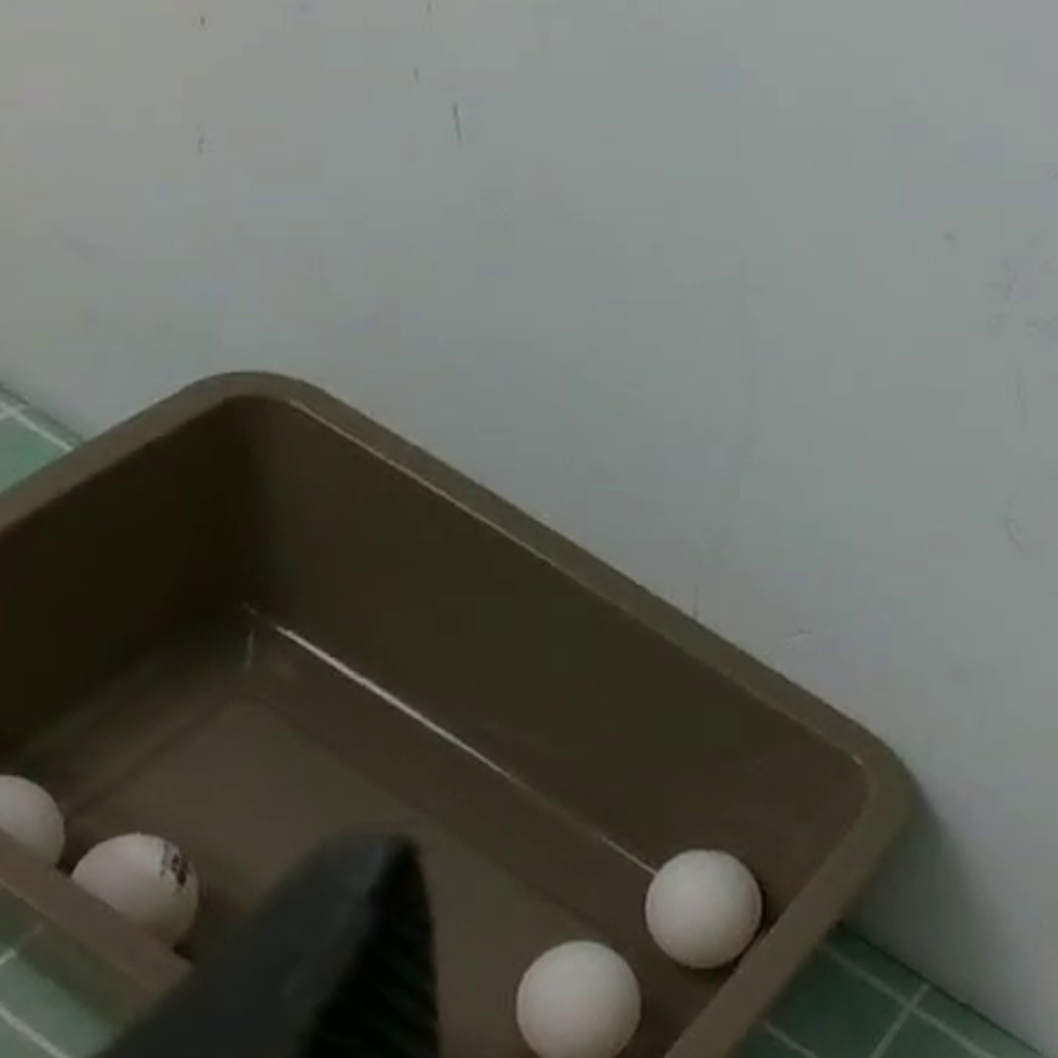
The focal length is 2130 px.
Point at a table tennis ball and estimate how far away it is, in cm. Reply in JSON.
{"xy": [578, 986], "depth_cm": 68.1}
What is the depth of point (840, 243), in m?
0.637
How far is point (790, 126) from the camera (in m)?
0.626
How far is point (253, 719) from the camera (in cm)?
77.6
